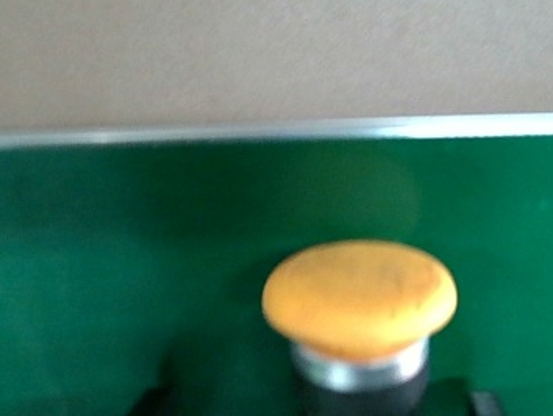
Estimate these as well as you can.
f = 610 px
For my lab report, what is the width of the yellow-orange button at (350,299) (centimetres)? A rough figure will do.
4 cm

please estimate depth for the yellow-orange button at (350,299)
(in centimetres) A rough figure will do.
12 cm

